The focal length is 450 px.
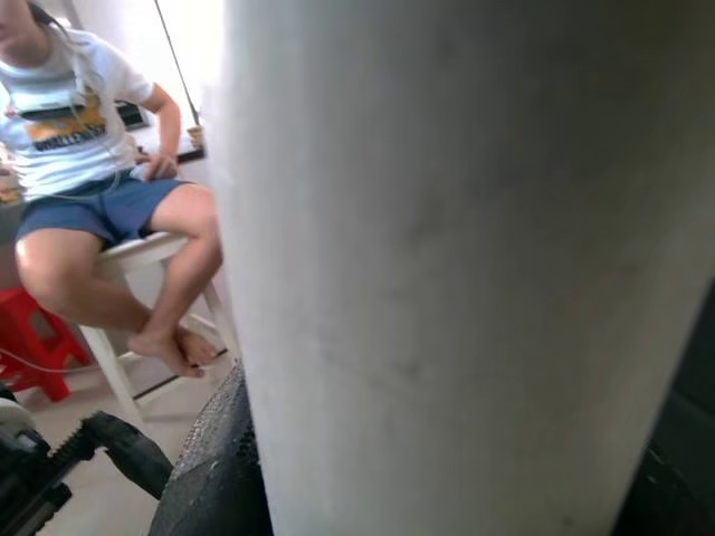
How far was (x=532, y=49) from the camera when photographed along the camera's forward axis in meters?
0.040

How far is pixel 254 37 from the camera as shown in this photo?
0.148 ft

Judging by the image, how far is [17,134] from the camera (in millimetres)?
1083

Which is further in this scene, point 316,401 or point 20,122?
point 20,122

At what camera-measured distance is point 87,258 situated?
100.2cm

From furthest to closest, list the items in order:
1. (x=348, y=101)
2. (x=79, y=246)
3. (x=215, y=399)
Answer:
(x=79, y=246) → (x=215, y=399) → (x=348, y=101)

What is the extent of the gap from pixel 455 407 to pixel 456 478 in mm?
11

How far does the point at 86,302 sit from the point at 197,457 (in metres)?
1.097

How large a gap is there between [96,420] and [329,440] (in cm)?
20.4

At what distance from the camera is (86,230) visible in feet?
3.382

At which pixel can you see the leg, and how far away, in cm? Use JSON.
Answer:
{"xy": [469, 256], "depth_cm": 4.7}

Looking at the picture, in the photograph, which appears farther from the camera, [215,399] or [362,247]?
[215,399]

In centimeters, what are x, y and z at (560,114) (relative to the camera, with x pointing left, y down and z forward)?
(-1.9, -1.4, 4.2)

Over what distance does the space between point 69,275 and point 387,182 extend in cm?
110.7

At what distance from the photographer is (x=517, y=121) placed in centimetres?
4.2

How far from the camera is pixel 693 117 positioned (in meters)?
0.043

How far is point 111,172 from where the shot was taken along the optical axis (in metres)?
1.162

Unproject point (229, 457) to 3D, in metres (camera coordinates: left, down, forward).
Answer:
(0.018, 0.027, 0.063)
